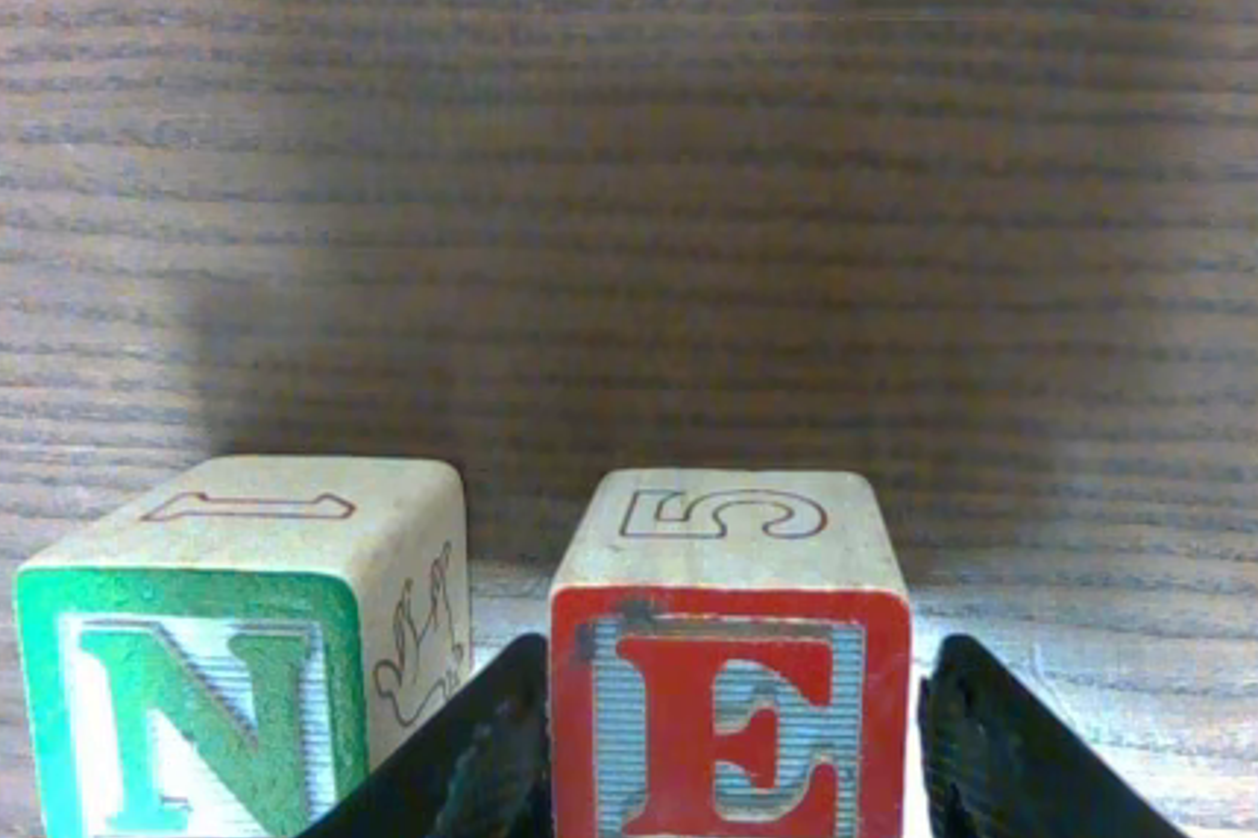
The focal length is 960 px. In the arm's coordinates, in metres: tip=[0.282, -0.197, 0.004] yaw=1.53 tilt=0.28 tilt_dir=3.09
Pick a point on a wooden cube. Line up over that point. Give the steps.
Wooden cube: at (241, 619)
Where the gripper would land: (725, 692)
Error right in the image ~ -0.040 m
Error up in the image ~ 0.013 m
Image right, in the arm's axes = (cos(yaw), sin(yaw)) = (cos(1.53), sin(1.53)) = (0.041, 0.999)
Image up, in the arm's axes = (-sin(yaw), cos(yaw)) = (-0.999, 0.041)
Move = error right * image right + error up * image up = -0.040 * (0.041, 0.999) + 0.013 * (-0.999, 0.041) = (-0.015, -0.039) m
New position = tip + move = (0.282, -0.197) + (-0.015, -0.039) = (0.267, -0.236) m
Distance to move = sqrt((-0.015)**2 + (-0.039)**2) = 0.042 m
Lined up before the move (within 0.02 m)? 0.042 >= 0.02, so no
